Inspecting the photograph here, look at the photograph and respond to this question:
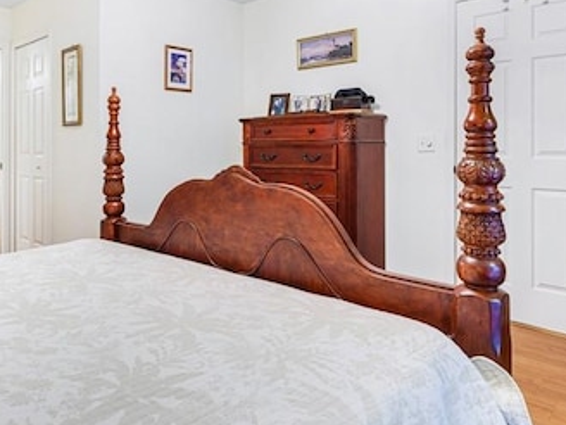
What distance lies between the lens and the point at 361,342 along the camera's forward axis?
3.49ft

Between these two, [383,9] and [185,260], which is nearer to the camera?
[185,260]

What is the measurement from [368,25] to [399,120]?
74 centimetres

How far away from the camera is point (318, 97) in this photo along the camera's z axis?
3751 millimetres

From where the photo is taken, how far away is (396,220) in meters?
3.55

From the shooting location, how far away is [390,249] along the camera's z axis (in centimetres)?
361

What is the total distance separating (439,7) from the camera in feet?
10.5

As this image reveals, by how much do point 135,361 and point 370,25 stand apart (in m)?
3.17

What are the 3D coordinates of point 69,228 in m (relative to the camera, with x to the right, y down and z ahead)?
(-1.64, 0.12, 3.64)

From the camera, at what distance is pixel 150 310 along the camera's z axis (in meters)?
1.24

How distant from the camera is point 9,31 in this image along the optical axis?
4.19 meters

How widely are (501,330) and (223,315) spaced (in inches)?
25.8

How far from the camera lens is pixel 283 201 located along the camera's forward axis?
5.16 ft

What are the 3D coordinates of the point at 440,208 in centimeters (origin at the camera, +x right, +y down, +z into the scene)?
(102, -5, 335)

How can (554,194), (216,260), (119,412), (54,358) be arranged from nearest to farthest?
(119,412)
(54,358)
(216,260)
(554,194)

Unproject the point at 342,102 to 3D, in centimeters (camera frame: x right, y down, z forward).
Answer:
(40, -77, 341)

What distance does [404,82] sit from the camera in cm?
340

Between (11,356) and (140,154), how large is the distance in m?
2.68

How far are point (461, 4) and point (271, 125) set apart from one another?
57.2 inches

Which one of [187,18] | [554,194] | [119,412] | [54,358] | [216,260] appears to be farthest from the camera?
[187,18]

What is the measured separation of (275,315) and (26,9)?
13.4 ft

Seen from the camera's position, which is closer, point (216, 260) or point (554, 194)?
point (216, 260)

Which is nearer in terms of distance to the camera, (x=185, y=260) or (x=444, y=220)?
(x=185, y=260)
